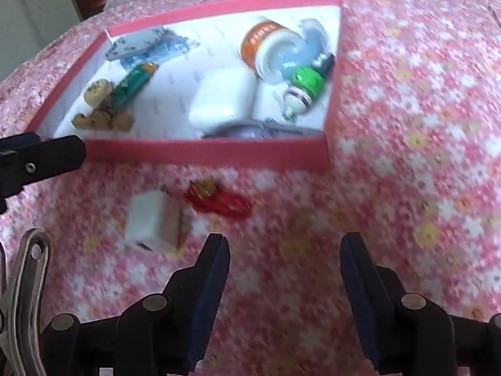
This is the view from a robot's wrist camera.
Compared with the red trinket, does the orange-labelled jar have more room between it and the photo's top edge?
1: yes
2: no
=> 2
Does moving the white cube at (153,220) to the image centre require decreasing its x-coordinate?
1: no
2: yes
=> 1
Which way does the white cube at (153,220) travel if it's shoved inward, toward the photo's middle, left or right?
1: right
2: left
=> 1
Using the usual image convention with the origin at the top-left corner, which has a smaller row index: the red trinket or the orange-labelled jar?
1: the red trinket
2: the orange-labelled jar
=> 2
